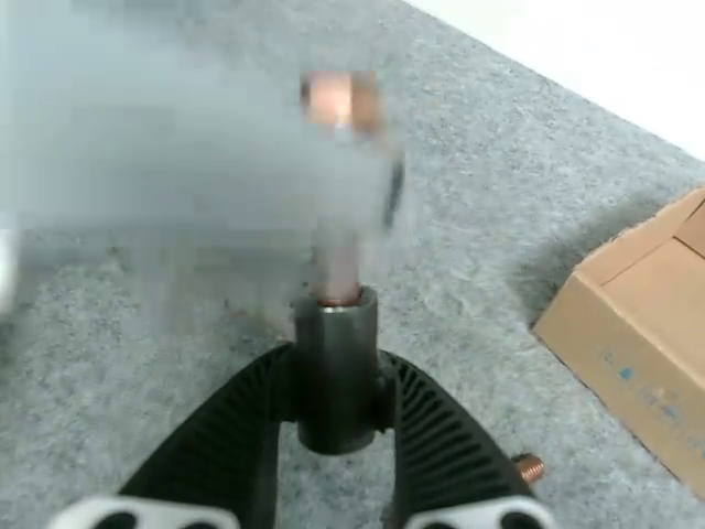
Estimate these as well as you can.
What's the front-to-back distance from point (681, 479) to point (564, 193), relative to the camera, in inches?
5.2 inches
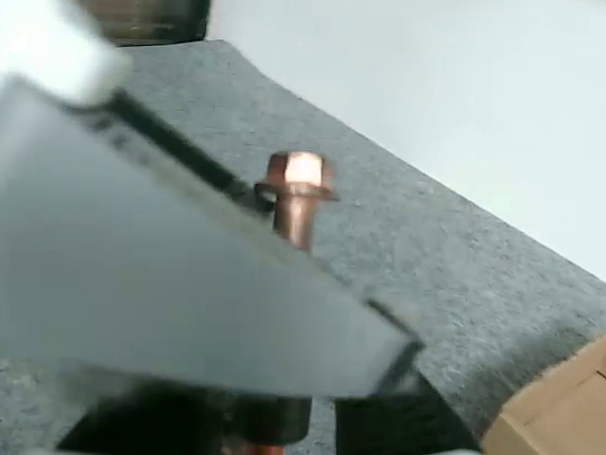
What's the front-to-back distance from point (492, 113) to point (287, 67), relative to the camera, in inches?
7.0 inches
